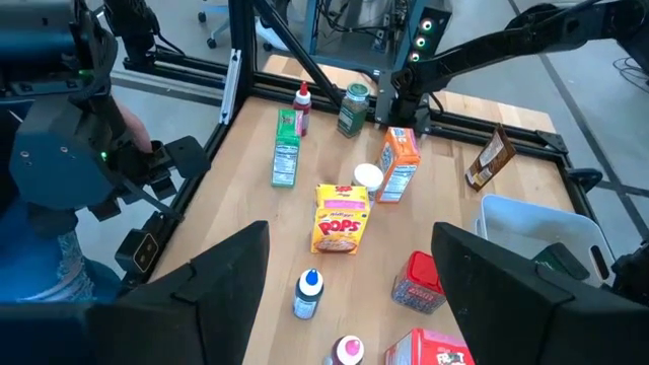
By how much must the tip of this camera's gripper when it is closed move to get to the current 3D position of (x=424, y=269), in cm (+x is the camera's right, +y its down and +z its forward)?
(12.4, 10.0, 32.8)

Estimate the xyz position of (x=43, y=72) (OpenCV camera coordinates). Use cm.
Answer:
(-19.1, -7.3, 22.2)

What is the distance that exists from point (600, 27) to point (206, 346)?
0.48m

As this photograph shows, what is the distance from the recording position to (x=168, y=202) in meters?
0.55

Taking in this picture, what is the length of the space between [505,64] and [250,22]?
287.9 centimetres

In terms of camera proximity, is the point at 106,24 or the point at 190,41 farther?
the point at 190,41

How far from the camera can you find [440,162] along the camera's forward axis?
690 mm

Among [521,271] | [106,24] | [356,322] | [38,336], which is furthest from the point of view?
[106,24]

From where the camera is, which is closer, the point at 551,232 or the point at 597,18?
the point at 597,18

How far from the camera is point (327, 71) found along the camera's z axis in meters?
0.85

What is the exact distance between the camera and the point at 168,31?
95.51 inches

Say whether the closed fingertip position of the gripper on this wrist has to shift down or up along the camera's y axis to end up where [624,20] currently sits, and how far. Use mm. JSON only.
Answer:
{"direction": "up", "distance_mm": 183}

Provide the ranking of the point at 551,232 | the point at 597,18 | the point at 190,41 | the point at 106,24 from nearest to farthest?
the point at 597,18 → the point at 551,232 → the point at 106,24 → the point at 190,41

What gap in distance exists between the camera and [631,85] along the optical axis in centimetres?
286.8

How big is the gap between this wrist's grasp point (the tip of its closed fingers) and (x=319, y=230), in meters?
0.37

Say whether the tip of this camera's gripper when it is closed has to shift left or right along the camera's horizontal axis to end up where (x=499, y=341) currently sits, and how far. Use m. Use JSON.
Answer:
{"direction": "right", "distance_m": 0.029}

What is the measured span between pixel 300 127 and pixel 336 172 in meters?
0.15

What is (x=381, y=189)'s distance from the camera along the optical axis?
1.906 feet

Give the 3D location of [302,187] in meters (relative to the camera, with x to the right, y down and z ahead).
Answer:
(-0.037, 0.012, 0.603)

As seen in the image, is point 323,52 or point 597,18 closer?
point 597,18

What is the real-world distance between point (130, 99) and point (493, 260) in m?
2.23

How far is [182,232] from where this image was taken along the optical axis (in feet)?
1.69

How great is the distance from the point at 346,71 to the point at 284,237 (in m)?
0.51

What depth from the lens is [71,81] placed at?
0.22m

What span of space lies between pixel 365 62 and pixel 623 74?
262.9 cm

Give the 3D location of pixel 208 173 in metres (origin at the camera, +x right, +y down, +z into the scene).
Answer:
(-0.207, -0.011, 0.595)

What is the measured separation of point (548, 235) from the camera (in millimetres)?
589
